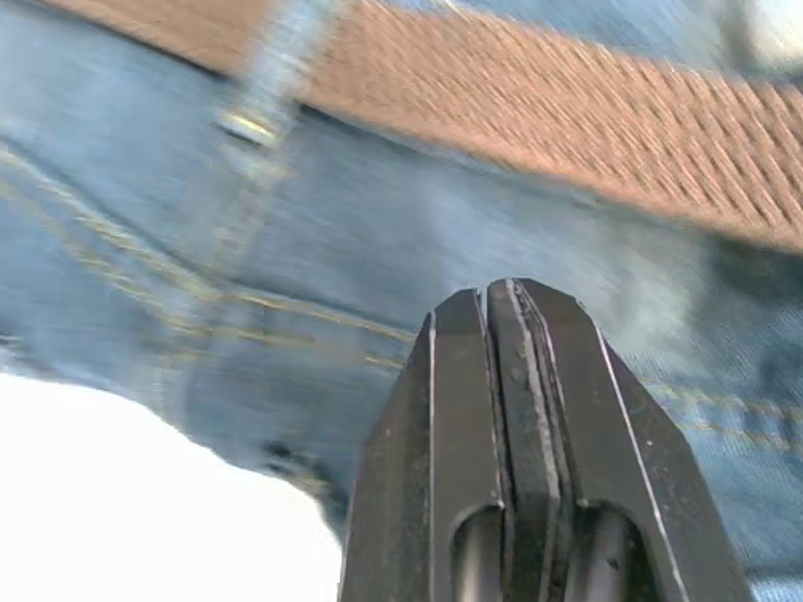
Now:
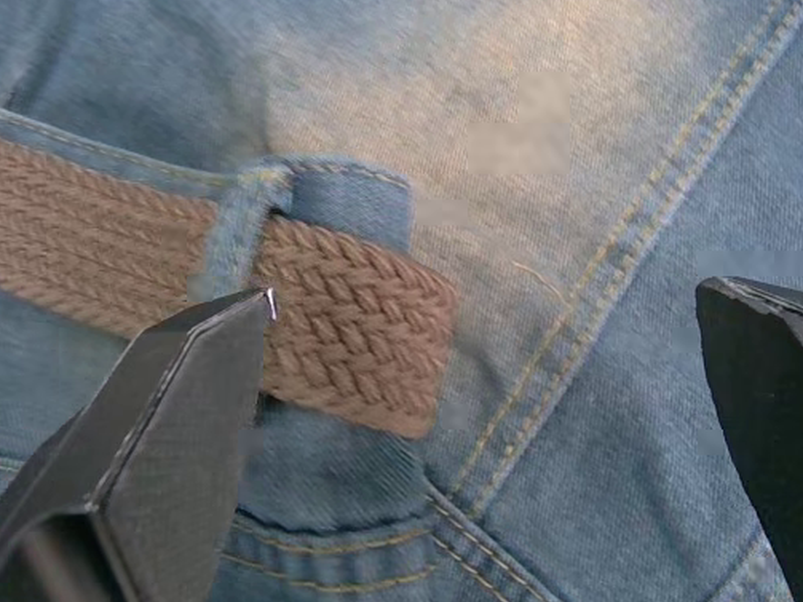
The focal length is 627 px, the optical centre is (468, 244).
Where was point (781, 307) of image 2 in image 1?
on the gripper
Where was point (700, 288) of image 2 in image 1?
on the gripper
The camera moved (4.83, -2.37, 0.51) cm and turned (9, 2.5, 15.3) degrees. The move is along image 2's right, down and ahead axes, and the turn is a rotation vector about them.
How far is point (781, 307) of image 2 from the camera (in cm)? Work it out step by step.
Same point in image 1: it moves with the camera, so can't triangulate
Estimated depth ≈ 7.8 cm
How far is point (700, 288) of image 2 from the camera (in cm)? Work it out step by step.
Same point in image 1: it moves with the camera, so can't triangulate
Estimated depth ≈ 9.9 cm
